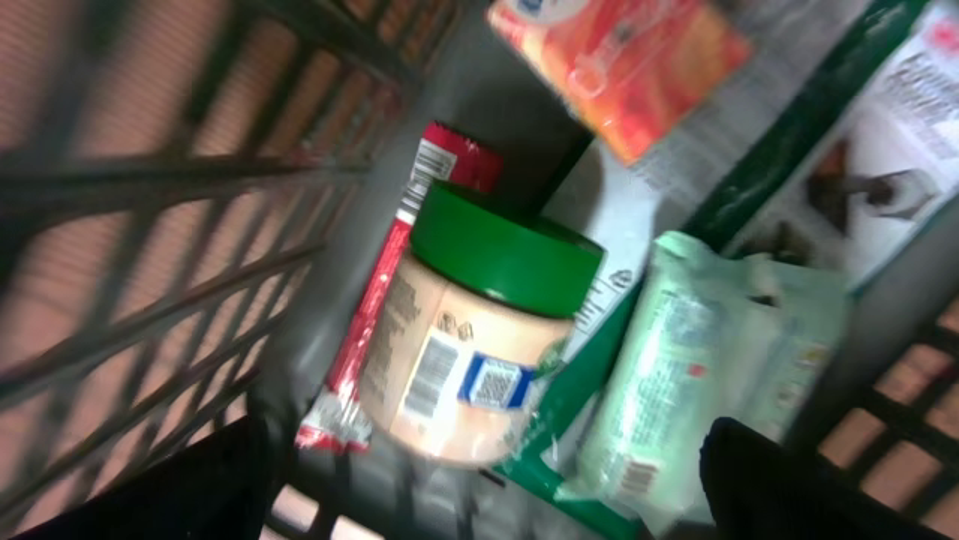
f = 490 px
Input: Scrolling through this picture from its upper end, which of the barcode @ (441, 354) or the red packet @ (454, 159) do you come across first?
[A] the red packet
[B] the barcode
Output: [A]
Input: Suppose the image is mirrored top-to-bottom; is the red packet @ (454, 159) then positioned higher in it than the barcode?
[A] yes
[B] no
Output: [B]
